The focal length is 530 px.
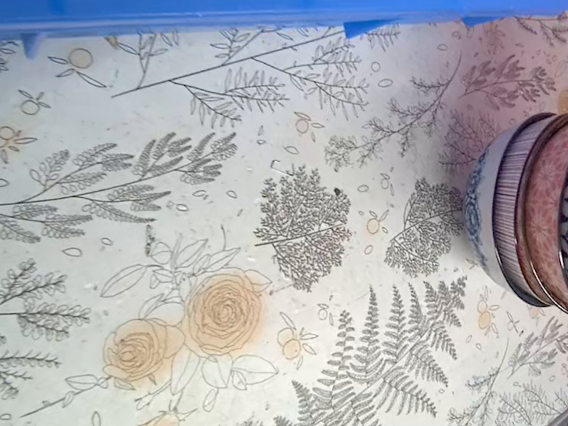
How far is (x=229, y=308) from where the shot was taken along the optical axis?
28.7 centimetres

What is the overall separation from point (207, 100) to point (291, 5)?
102 millimetres

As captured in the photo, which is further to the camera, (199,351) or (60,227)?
(199,351)

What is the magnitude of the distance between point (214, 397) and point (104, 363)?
0.056 metres

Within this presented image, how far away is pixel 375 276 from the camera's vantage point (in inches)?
12.86

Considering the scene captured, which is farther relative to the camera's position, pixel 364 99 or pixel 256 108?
pixel 364 99

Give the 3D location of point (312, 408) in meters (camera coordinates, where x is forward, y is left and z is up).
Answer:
(0.311, -0.020, -0.103)

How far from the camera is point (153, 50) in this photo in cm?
26.4

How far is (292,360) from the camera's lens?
30.4 centimetres

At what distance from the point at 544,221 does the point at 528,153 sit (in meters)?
0.040

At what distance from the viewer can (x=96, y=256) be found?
0.259 meters

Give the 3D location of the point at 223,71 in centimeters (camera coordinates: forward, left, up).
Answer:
(27.9, 2.8, 6.7)

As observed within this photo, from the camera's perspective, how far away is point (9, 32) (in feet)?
0.517

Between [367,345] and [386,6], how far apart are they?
19.7 cm

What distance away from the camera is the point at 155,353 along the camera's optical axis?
27.2 centimetres

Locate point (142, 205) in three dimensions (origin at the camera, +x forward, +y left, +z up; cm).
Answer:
(26.6, 6.1, 0.4)

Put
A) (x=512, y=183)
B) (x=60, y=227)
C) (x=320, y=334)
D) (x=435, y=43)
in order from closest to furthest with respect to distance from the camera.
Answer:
(x=60, y=227) → (x=512, y=183) → (x=320, y=334) → (x=435, y=43)

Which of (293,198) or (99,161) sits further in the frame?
(293,198)

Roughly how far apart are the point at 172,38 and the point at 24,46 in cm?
6.0

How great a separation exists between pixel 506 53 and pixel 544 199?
15.8 cm

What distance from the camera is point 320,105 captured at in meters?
0.304

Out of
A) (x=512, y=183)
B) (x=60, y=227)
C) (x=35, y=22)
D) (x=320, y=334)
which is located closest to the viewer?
(x=35, y=22)

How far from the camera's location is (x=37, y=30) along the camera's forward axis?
0.518ft
